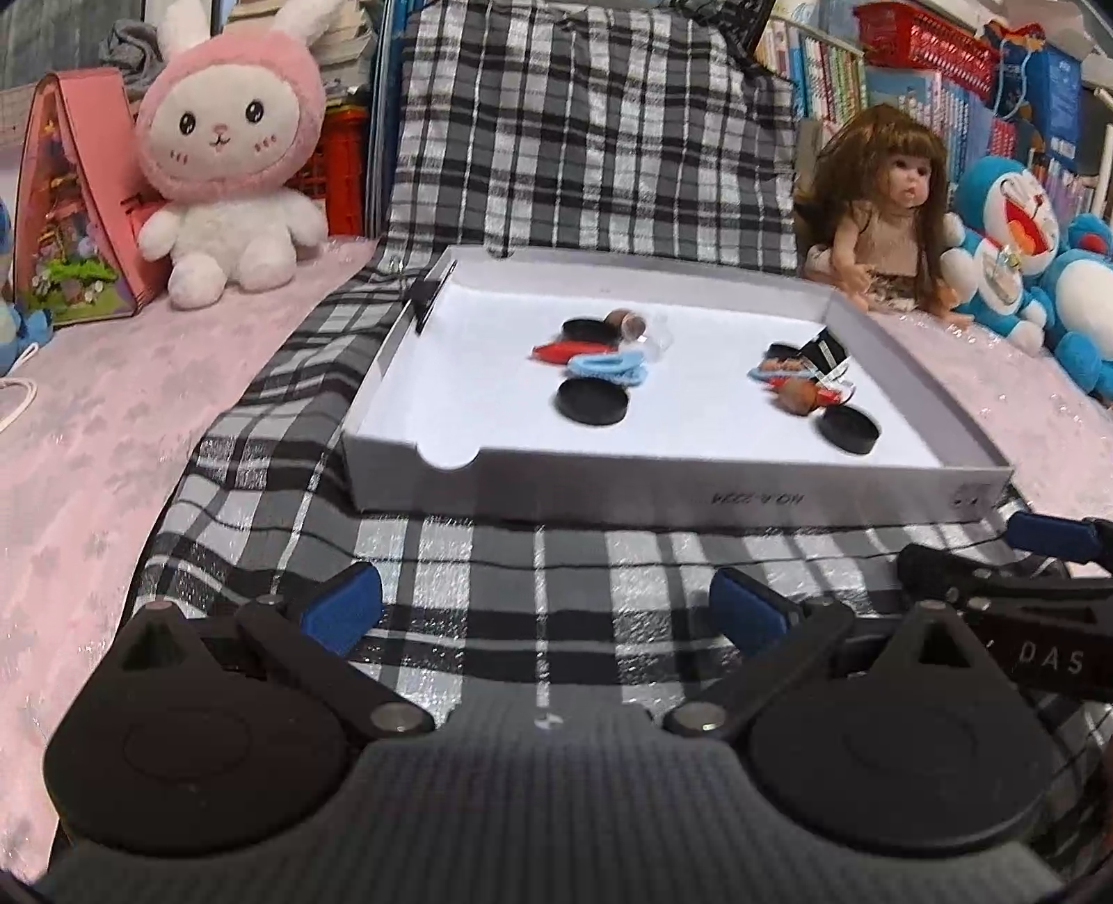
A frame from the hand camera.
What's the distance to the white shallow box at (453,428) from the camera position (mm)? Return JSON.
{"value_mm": 221}
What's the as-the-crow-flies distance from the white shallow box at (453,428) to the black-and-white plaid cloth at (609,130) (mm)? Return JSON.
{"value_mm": 356}
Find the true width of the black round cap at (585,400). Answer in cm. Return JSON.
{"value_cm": 3.3}
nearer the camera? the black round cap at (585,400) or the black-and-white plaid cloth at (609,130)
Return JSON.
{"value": "black round cap"}
